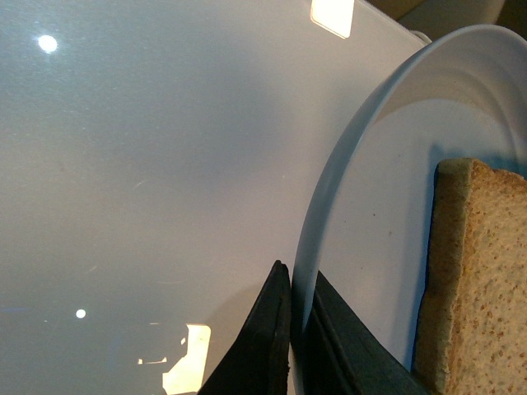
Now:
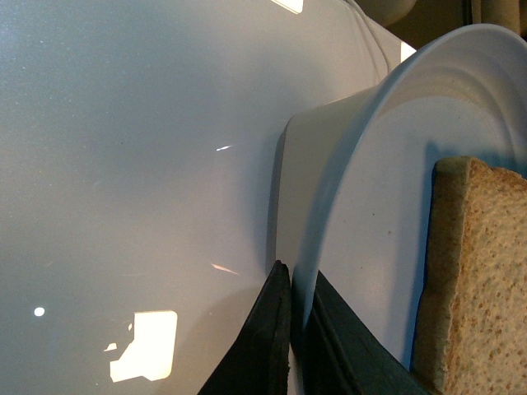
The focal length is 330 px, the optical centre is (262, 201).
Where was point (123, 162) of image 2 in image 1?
[218, 190]
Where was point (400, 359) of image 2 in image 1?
moved
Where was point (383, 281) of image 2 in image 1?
moved
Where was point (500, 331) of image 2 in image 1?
moved
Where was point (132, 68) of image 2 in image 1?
[231, 105]
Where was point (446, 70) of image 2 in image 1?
moved
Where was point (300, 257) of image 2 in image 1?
on the gripper
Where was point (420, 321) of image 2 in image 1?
moved
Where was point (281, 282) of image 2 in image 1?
on the gripper
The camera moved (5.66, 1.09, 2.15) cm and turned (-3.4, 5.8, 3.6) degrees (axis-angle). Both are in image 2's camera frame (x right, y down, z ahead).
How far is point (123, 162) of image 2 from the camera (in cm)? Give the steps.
In image 1: (218, 190)
Lens distortion: small
Without the rotation = (218, 190) rotated by (3.4, -5.8, -3.6) degrees = (182, 174)
Disparity in x = 182 - 123 = 59 px
Pixels from centre = 182 - 262 = -80 px
Depth = (focal length · move right - pixels from centre · move ahead) / disparity = (330 · 5.66 - (-80) · 2.15) / 59 = (1867.8 - (-172)) / 59 = 2039.8 / 59 = 34.6 cm
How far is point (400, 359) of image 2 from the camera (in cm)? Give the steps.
In image 1: it moved, so can't triangulate
Depth ≈ 13.7 cm
